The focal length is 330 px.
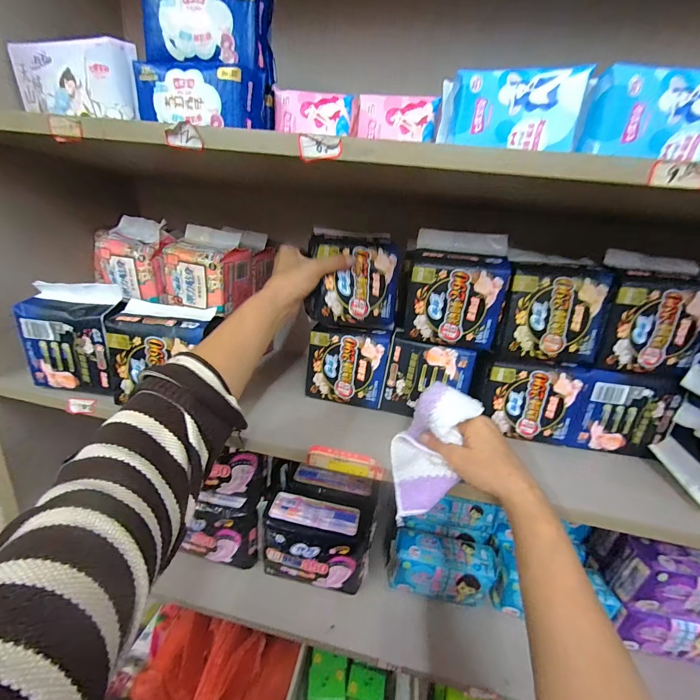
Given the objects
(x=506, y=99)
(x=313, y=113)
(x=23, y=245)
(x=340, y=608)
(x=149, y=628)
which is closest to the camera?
(x=506, y=99)

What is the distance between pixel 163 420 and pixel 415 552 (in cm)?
45.1

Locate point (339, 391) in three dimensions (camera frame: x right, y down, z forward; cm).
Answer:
(-1.6, 6.1, 47.5)

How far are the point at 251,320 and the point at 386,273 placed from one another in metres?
0.191

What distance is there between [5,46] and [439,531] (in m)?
0.898

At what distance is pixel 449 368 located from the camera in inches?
17.32

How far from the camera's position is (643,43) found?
0.721m

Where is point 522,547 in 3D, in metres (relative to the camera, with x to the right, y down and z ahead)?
(0.153, 0.174, 0.289)

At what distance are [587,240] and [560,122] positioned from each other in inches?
6.97

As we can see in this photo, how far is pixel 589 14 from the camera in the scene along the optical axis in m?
0.713

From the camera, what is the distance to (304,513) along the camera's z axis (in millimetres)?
524

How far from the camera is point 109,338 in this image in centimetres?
38.7

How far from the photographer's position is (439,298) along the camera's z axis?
1.326 ft

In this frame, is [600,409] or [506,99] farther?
[600,409]

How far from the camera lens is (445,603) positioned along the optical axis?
1.766 feet

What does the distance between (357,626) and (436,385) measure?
1.325 ft

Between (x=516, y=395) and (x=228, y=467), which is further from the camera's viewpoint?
(x=228, y=467)

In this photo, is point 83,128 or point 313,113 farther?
point 313,113

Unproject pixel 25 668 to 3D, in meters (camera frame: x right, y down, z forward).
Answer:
(-0.132, 0.130, 0.133)

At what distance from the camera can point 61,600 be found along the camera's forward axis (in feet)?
0.507

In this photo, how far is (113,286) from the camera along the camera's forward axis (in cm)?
40.9

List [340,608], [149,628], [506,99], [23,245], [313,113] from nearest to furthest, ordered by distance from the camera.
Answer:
[506,99] → [313,113] → [23,245] → [340,608] → [149,628]

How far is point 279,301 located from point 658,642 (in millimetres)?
735
